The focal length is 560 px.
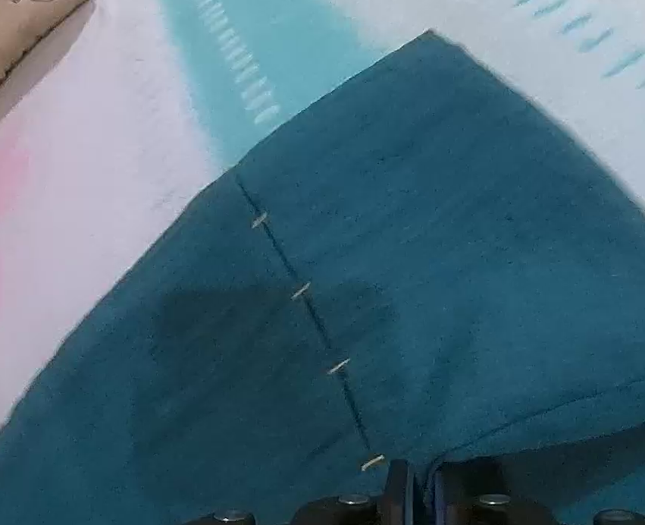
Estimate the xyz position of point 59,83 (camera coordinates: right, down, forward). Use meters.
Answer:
(-0.290, -0.202, 0.554)

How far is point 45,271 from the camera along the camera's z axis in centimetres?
40.4

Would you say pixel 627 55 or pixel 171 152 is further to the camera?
pixel 171 152

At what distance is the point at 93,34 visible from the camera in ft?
1.868

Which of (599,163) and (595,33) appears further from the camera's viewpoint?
(595,33)

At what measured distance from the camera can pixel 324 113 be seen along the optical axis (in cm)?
30.7

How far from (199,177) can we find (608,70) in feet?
0.799

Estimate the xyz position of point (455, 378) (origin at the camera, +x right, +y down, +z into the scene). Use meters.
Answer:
(0.047, 0.041, 0.195)

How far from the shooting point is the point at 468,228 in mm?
216

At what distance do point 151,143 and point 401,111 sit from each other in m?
0.201

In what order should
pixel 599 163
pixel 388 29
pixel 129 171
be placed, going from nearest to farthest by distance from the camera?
1. pixel 599 163
2. pixel 388 29
3. pixel 129 171

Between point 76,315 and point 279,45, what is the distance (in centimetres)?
22.7

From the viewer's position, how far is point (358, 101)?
0.301 metres

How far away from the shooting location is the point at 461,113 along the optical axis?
268mm

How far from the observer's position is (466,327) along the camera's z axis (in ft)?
0.654

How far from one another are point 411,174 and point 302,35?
0.576ft

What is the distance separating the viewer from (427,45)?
30.5cm
